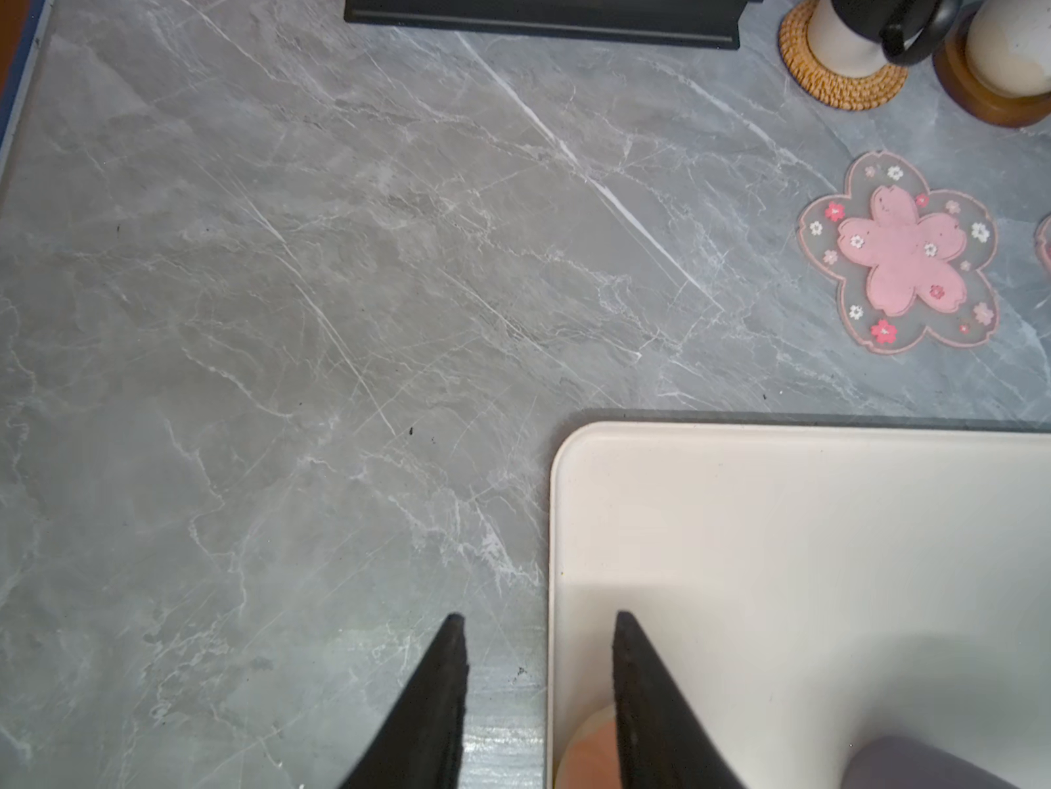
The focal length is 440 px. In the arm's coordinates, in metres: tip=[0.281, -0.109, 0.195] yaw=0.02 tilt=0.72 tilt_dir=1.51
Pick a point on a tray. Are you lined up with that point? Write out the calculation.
Tray: at (864, 584)
Spot straight below the gripper: (514, 556)
Error right in the picture ≈ 0.220 m
Error up in the picture ≈ -0.018 m
Picture right, in the arm's axes = (cos(yaw), sin(yaw)) = (cos(0.02), sin(0.02)) = (1.000, 0.020)
Picture up, in the arm's axes = (-sin(yaw), cos(yaw)) = (-0.020, 1.000)
Move = error right × picture right + error up × picture up = 0.220 × (1.000, 0.020) + (-0.018) × (-0.020, 1.000) = (0.220, -0.014) m
New position = tip + move = (0.281, -0.109) + (0.220, -0.014) = (0.501, -0.123) m
Distance to move = √(0.220² + (-0.014)²) = 0.220 m
Lined up (within 0.02 m)? 0.220 ≥ 0.02, so no
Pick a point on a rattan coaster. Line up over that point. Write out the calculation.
Rattan coaster: at (847, 94)
Spot straight below the gripper: (514, 556)
Error right in the picture ≈ 0.263 m
Error up in the picture ≈ 0.324 m
Picture right, in the arm's axes = (cos(yaw), sin(yaw)) = (cos(0.02), sin(0.02)) = (1.000, 0.020)
Picture up, in the arm's axes = (-sin(yaw), cos(yaw)) = (-0.020, 1.000)
Move = error right × picture right + error up × picture up = 0.263 × (1.000, 0.020) + 0.324 × (-0.020, 1.000) = (0.257, 0.329) m
New position = tip + move = (0.281, -0.109) + (0.257, 0.329) = (0.538, 0.220) m
Distance to move = √(0.257² + 0.329²) = 0.417 m
Lined up before the move (within 0.02 m)? 0.417 ≥ 0.02, so no
